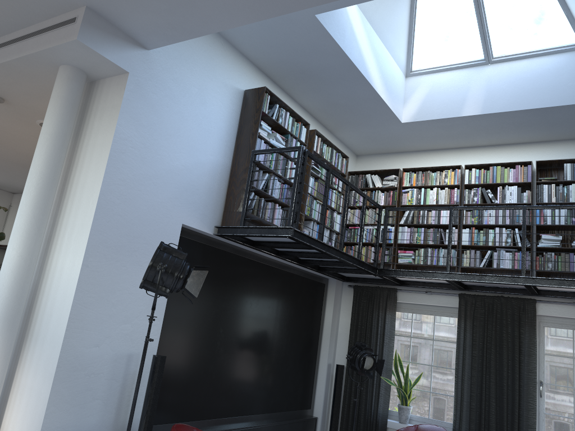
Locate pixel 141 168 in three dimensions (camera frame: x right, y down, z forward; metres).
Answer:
(-1.29, -0.24, 4.40)

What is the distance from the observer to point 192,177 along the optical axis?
16.2 feet

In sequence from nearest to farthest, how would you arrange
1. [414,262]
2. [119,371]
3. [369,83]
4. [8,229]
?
[119,371], [369,83], [414,262], [8,229]

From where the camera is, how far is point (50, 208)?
414cm

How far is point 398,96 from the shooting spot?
22.2ft

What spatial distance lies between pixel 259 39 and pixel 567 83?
144 inches

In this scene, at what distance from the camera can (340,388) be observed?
278 inches

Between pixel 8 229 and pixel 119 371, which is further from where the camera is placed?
pixel 8 229

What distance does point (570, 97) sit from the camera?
5.78 meters

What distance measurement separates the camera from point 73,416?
378cm

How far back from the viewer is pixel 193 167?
4.96 metres

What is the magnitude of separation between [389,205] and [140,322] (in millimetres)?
4251

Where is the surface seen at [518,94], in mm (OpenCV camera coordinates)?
(2831, -1241, 6111)

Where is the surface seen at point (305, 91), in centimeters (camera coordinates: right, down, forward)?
(23, -133, 635)

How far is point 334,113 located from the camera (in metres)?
6.85

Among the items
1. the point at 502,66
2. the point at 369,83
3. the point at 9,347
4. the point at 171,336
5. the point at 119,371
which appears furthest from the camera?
the point at 502,66

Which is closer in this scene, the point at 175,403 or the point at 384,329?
the point at 175,403

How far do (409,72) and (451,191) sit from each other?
177 cm

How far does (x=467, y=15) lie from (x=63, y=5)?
4.58 m

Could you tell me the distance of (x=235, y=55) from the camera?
18.3 ft

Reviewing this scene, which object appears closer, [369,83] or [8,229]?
[369,83]

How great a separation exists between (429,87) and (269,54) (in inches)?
95.9

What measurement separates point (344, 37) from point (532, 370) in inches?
178
